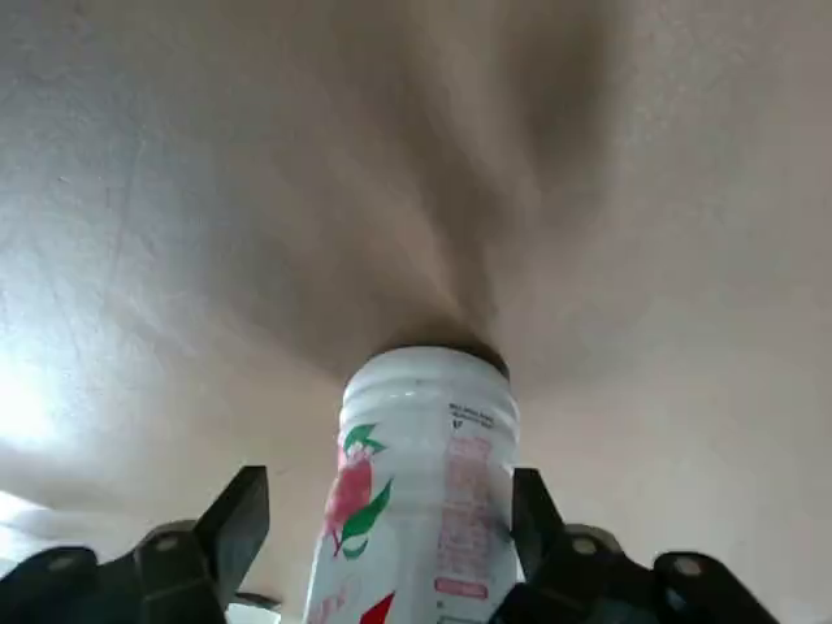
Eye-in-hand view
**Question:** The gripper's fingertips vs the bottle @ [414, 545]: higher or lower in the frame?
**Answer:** higher

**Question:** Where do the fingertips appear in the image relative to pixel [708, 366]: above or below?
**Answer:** below

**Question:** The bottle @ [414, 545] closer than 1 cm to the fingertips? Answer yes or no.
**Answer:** no

